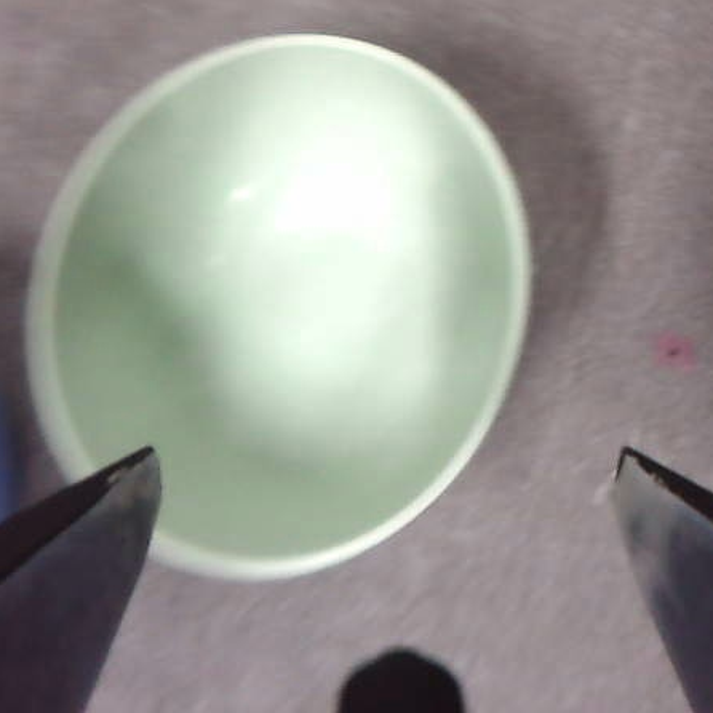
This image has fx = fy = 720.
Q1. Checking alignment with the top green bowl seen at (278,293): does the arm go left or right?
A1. left

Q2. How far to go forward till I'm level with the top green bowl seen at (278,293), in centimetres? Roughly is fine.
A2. 12 cm

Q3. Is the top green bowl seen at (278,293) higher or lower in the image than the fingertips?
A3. higher

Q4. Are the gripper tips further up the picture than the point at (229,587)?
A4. yes

